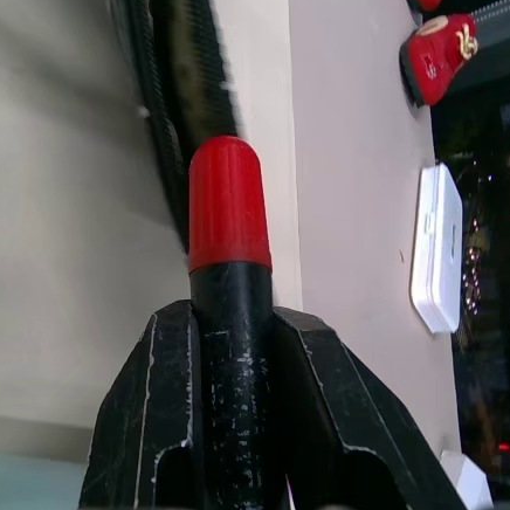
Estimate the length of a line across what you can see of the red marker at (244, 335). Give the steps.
Actual span ≈ 1.2 cm
Edge pixels: (202, 338), (267, 334)
Span in pixels = √((267 - 202)² + (338 - 334)²) = 65 px
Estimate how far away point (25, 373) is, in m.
0.154
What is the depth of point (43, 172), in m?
0.170
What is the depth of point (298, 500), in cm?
7.0
